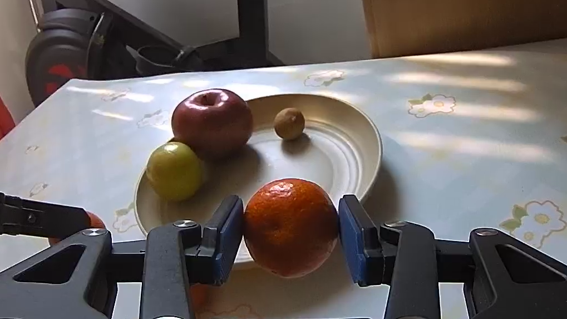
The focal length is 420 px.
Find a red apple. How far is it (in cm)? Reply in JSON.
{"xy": [212, 122], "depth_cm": 33.6}
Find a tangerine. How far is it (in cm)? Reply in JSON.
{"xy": [289, 230], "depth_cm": 13.4}
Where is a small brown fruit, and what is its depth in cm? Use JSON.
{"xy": [289, 119], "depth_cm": 36.0}
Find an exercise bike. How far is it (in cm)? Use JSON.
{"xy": [85, 37], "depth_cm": 98.2}
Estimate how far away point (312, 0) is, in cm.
112.1
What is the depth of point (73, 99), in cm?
60.1
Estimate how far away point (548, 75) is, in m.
0.364
